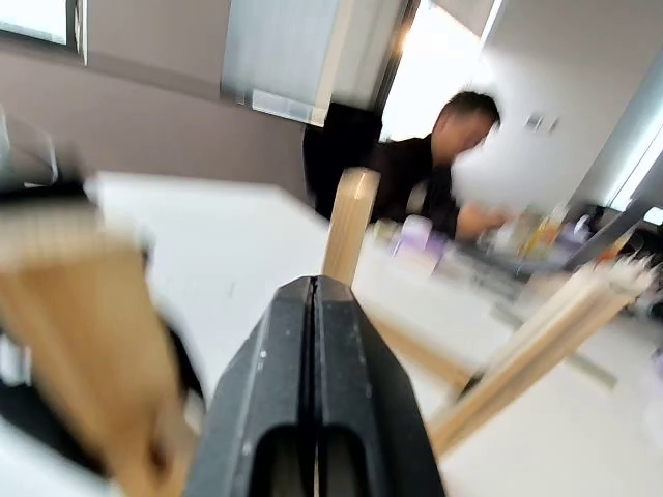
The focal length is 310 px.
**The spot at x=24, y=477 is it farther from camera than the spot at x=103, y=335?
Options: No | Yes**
Yes

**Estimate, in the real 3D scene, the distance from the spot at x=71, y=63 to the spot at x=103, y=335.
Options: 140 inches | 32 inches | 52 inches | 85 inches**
52 inches

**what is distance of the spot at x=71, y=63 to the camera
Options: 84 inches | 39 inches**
39 inches

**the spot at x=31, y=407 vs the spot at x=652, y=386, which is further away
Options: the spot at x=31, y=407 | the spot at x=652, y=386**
the spot at x=652, y=386

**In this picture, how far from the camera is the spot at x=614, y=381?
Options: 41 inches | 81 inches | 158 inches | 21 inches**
21 inches

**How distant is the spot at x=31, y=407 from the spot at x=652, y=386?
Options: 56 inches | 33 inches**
33 inches

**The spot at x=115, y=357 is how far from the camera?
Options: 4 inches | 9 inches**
4 inches

